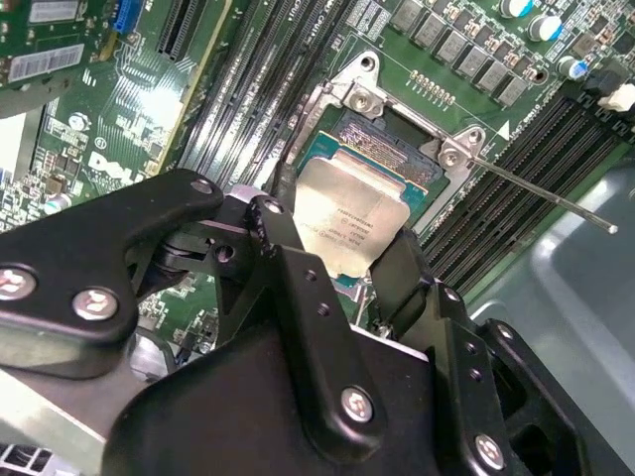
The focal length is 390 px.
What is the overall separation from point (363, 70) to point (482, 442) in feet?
0.45

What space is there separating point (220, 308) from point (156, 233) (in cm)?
3.0

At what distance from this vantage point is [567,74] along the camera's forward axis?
151mm

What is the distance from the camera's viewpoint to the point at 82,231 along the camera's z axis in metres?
0.07

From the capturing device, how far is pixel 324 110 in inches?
6.50

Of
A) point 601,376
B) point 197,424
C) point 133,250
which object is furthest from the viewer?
point 601,376

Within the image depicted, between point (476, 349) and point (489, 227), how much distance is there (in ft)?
0.37

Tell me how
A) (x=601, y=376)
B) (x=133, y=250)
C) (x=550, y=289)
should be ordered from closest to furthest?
(x=133, y=250)
(x=601, y=376)
(x=550, y=289)

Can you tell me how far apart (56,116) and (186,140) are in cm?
6.0

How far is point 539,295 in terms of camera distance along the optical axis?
0.18 m

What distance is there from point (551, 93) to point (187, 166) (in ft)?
0.52

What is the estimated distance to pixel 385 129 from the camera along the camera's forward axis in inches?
6.62

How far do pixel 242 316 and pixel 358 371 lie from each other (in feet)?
0.12

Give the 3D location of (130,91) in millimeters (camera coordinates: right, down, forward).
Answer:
(-78, -60, 163)

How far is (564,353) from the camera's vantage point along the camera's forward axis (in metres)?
0.16

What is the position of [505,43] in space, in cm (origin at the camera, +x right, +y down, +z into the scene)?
(7.4, -7.5, 15.1)

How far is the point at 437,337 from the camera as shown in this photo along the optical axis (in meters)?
0.10

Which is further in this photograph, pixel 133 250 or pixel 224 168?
pixel 224 168

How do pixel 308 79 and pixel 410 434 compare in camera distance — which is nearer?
pixel 410 434

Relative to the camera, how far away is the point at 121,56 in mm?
156

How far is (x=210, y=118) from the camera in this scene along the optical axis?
166 millimetres

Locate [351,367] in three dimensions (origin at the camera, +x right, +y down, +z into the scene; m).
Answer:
(0.006, 0.023, 0.068)

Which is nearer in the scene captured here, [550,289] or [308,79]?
[308,79]
